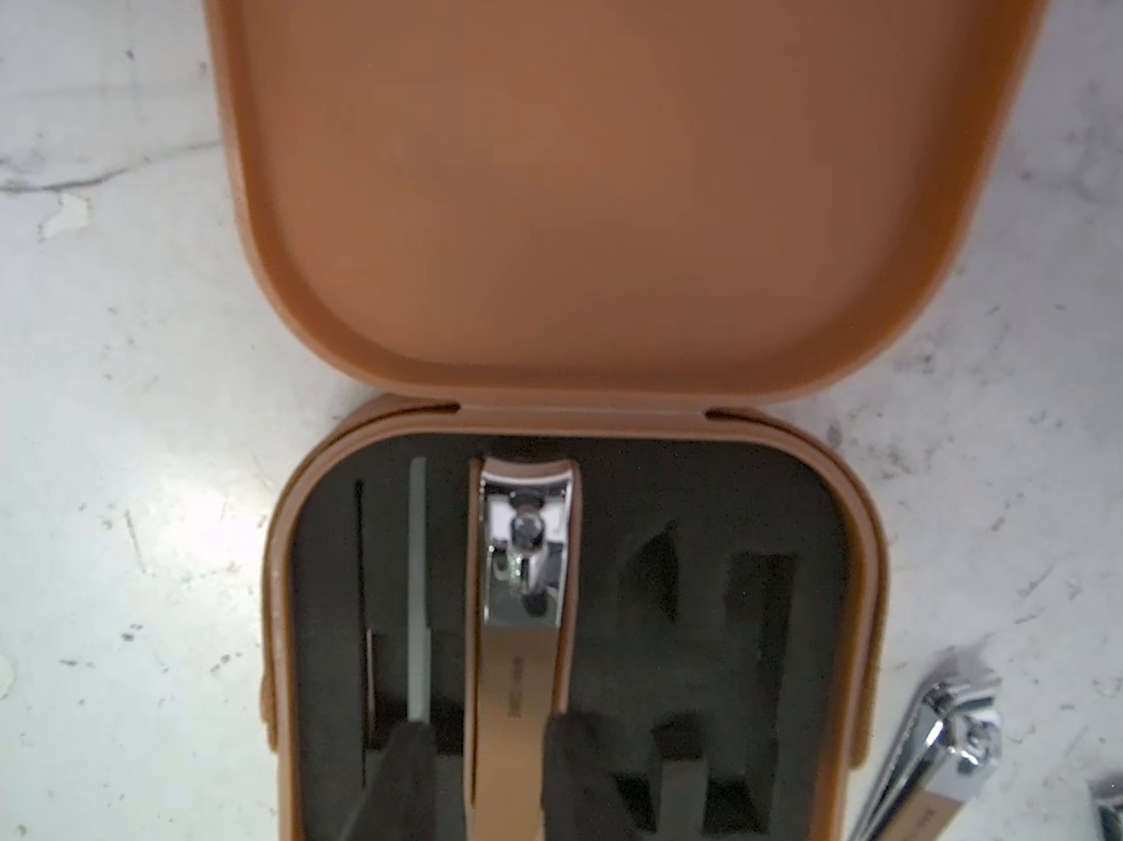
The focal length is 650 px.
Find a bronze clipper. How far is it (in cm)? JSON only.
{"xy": [524, 623], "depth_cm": 11.2}
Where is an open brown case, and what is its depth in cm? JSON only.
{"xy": [618, 125], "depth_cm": 9.6}
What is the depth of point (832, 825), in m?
0.12
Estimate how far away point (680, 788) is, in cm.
12.6
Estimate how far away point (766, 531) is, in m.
0.12
